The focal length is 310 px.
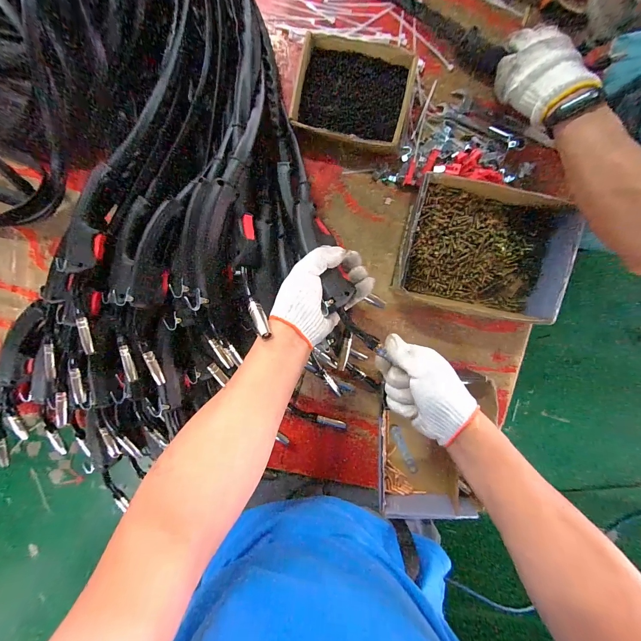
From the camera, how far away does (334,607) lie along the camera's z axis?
316 millimetres

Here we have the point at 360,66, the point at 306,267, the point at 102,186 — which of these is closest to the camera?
the point at 306,267

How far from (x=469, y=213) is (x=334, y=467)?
504 mm

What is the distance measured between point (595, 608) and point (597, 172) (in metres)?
0.470

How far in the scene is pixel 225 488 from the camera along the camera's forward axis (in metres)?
0.302

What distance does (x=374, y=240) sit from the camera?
1.806ft

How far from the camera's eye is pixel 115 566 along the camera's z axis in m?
0.250

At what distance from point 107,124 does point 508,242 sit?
2.193ft

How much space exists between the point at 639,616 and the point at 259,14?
0.840 meters

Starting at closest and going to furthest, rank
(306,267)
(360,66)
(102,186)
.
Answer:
1. (306,267)
2. (102,186)
3. (360,66)

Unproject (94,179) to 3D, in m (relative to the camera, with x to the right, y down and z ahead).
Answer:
(-0.320, -0.200, 0.445)

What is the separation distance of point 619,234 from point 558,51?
0.249m

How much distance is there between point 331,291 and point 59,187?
0.484 metres

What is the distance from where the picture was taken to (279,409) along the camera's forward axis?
356mm

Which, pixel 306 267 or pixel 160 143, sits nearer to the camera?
pixel 306 267

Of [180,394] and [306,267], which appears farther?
[180,394]

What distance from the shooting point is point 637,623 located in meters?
0.249

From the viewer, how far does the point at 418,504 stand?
1.865 ft

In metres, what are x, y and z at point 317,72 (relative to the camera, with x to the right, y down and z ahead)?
(-0.005, -0.401, 0.507)

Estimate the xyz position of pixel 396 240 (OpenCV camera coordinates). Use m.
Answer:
(0.134, -0.141, 0.551)

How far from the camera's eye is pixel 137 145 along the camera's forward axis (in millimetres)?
454

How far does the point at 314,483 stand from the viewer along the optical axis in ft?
1.910
